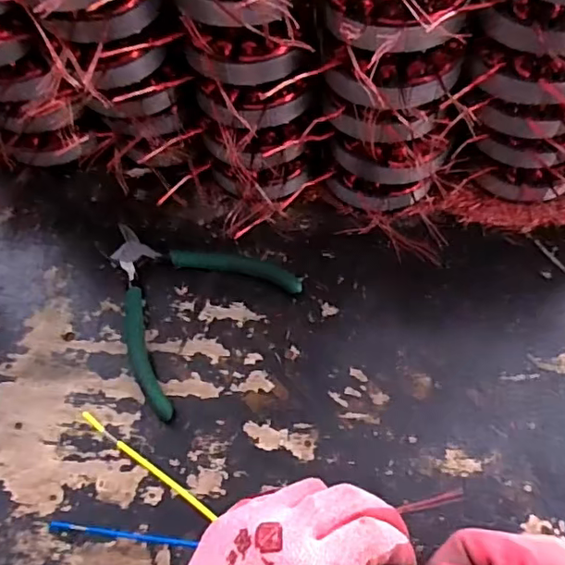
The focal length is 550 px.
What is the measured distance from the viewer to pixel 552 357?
1.196 feet

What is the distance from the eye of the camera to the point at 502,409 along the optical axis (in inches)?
13.72

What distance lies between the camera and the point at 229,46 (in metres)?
0.34

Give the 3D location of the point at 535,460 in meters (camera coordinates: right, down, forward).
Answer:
(0.154, 0.109, 0.333)

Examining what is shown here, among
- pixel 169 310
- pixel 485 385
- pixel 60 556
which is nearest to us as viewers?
pixel 60 556

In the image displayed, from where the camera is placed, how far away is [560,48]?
29.0 cm

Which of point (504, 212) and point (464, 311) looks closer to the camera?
point (464, 311)

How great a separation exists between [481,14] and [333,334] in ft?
0.71

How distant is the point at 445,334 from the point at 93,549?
25.7 cm

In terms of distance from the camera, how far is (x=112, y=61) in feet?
1.14

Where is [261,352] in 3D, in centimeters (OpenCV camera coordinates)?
(-1.5, 4.8, 37.5)

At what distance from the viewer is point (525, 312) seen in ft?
1.25

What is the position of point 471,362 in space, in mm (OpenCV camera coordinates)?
(125, 53, 364)

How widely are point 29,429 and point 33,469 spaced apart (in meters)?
0.03

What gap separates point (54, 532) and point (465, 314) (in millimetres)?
294

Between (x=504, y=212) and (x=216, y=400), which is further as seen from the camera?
(x=504, y=212)

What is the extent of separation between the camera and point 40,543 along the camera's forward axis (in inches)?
12.52

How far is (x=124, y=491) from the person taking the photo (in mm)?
332

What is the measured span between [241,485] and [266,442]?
0.03 metres

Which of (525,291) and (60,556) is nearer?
(60,556)

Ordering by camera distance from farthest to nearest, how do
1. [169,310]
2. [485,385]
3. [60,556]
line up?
[169,310] > [485,385] > [60,556]

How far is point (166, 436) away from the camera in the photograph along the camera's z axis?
1.142ft

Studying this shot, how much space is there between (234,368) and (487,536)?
181 millimetres
